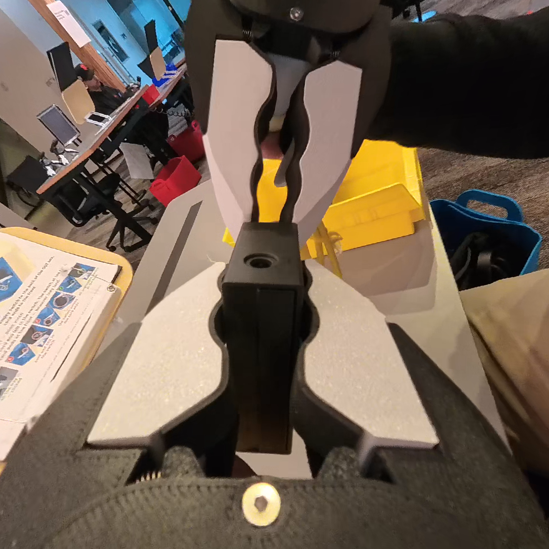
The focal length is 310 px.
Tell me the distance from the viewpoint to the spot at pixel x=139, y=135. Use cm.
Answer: 325.4 centimetres
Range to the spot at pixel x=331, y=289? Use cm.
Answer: 10.8 centimetres
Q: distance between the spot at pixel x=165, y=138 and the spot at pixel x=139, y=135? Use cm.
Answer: 46.0 centimetres
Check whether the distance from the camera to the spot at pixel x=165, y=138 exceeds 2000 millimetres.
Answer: yes
